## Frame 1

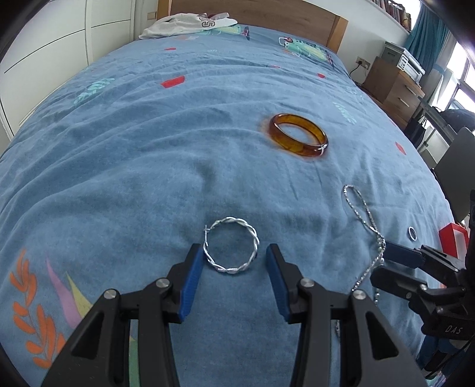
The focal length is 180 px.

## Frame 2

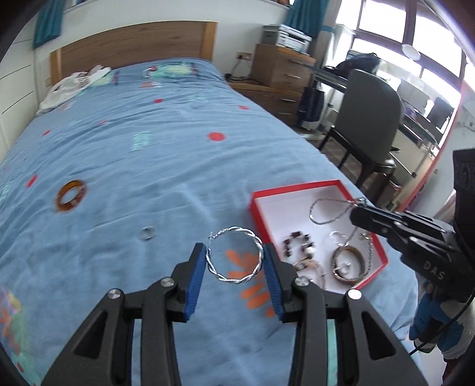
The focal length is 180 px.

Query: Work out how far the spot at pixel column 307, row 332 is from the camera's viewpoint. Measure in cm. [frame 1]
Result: 5.0cm
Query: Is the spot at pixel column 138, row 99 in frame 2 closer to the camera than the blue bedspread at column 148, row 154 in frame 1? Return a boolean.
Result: false
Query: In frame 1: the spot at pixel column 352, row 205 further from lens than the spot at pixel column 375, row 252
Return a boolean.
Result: true
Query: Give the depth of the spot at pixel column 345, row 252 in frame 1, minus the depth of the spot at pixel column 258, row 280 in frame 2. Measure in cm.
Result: -9.6cm
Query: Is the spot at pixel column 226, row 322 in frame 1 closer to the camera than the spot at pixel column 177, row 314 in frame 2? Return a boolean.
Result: false
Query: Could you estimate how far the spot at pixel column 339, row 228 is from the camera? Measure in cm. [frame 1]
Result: 14.1cm
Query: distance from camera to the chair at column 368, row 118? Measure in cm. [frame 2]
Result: 70.5cm
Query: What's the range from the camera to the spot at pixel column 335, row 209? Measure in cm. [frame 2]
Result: 33.3cm
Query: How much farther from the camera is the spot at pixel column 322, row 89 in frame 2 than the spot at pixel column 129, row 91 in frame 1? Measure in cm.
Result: 122.0cm
